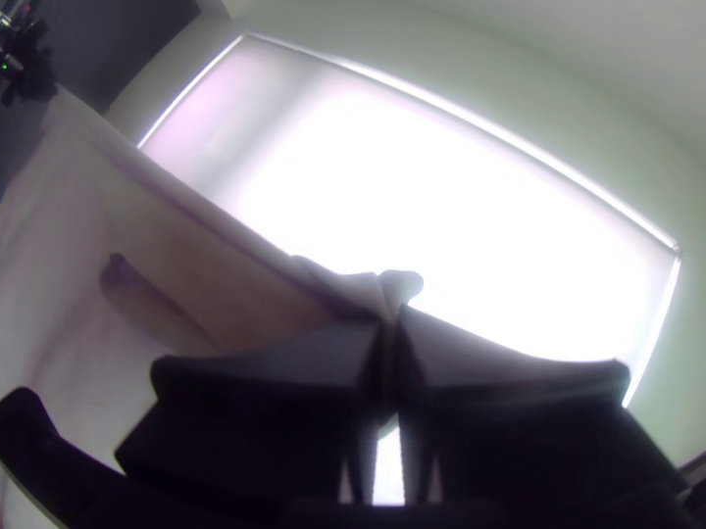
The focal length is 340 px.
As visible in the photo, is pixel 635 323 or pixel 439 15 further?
pixel 439 15

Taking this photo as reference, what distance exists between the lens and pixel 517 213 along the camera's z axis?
2.659 ft

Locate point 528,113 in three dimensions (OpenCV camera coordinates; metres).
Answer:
(0.525, -0.453, 0.845)

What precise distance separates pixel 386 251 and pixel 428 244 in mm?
105

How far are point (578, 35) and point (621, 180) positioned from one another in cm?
48.8

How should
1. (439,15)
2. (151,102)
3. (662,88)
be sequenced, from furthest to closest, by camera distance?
(151,102)
(439,15)
(662,88)

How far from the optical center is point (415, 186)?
2.856ft

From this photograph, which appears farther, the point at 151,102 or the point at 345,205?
the point at 151,102

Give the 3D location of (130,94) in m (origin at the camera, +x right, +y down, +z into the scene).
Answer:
(-1.105, -0.758, 1.206)

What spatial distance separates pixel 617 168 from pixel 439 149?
57.4 cm

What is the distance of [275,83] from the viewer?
1.04 meters

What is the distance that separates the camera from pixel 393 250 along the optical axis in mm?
844

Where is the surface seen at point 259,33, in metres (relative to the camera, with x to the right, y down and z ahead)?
(-0.421, -0.930, 1.116)

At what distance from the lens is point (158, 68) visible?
1213 mm

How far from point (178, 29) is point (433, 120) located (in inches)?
58.35

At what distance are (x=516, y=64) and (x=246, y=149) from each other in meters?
0.94

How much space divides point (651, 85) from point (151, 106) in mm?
1909

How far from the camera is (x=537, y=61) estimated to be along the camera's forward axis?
2.874 ft

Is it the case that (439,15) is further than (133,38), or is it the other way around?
(133,38)

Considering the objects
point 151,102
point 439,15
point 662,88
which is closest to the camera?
point 662,88

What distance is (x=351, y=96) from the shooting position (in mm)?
971

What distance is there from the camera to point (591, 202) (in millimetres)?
777

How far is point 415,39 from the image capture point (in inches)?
38.10
